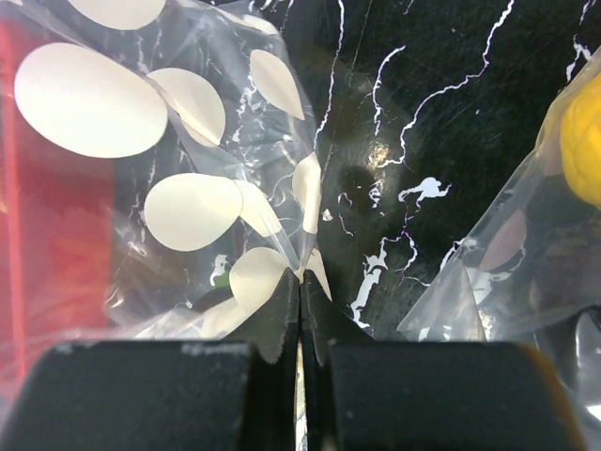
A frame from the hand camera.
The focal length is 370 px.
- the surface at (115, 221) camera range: 22.9 centimetres
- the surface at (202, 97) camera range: 20.9 centimetres
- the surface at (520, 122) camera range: 14.5 centimetres
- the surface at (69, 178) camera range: 22.4 centimetres
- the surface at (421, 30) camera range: 15.9 centimetres
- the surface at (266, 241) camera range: 19.8 centimetres
